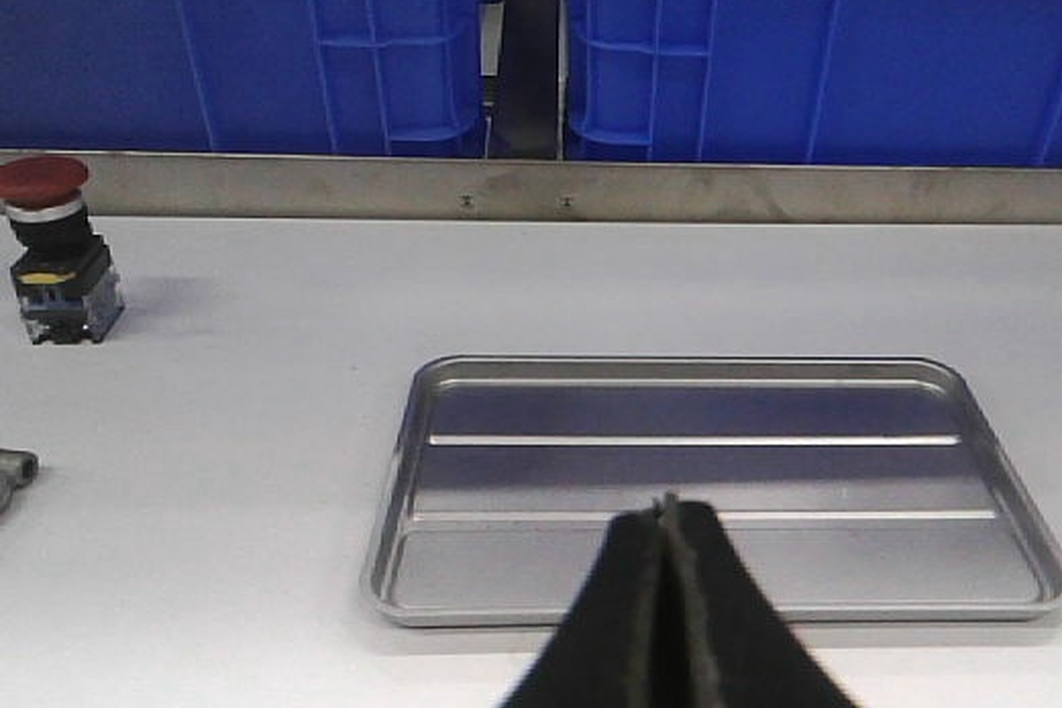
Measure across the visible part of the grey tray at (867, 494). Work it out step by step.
Real size ≈ 23.7 cm
Opposite edges: (386, 491), (1024, 491)
Size in the image = 1024 - 386 = 638 px
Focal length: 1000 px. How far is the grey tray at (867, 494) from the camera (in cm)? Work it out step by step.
Depth = focal length × real size / size in the image = 1000 × 23.7 / 638 = 37.1 cm
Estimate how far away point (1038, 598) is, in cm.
33.8
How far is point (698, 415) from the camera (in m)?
0.421
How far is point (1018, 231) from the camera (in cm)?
59.4
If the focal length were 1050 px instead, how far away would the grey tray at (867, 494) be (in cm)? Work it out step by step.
Depth = focal length × real size / size in the image = 1050 × 23.7 / 638 = 39.0 cm
